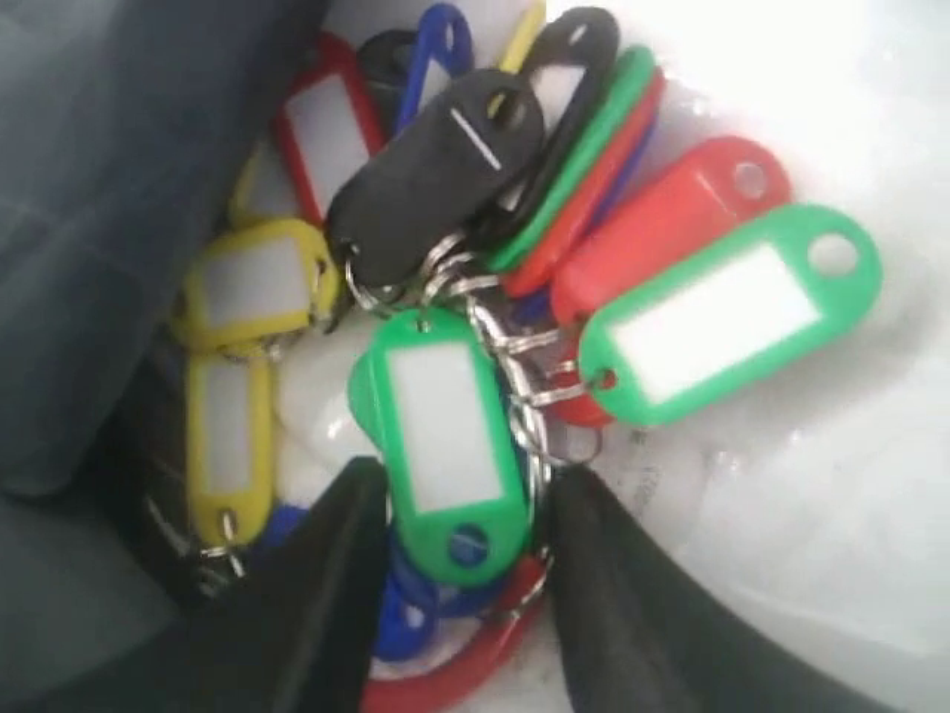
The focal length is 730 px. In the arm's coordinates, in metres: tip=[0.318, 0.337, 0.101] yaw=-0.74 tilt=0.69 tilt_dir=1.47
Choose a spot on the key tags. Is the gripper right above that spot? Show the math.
Key tags: at (490, 297)
Where the gripper would land: (470, 518)
Offset right in the picture ≈ 0.000 m
Offset up in the picture ≈ 0.039 m
Picture right, in the arm's axes = (cos(yaw), sin(yaw)) = (cos(-0.74), sin(-0.74)) = (0.738, -0.674)
Picture up, in the arm's axes = (-sin(yaw), cos(yaw)) = (0.674, 0.738)
Move = offset right · picture right + offset up · picture up = 0.000 · (0.738, -0.674) + 0.039 · (0.674, 0.738) = (0.026, 0.029) m
New position = tip + move = (0.318, 0.337) + (0.026, 0.029) = (0.344, 0.366) m
Length of the move = √(0.026² + 0.029²) = 0.039 m
Lined up (within 0.02 m)? 0.039 ≥ 0.02, so no
